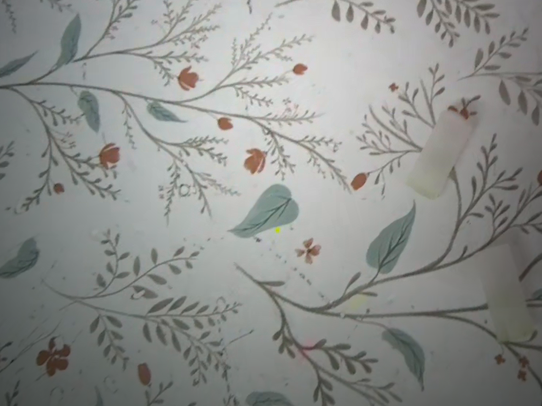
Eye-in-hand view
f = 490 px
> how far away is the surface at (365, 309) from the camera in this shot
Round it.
21 centimetres
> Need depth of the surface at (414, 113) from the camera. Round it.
22 centimetres
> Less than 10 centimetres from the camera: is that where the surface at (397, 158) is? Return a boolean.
false
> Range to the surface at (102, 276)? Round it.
27 centimetres
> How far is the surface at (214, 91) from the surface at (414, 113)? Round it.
10 centimetres
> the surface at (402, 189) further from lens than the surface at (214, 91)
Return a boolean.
false
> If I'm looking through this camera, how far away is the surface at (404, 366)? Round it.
20 centimetres
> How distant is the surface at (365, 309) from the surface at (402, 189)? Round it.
5 centimetres
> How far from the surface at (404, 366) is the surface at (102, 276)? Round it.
15 centimetres
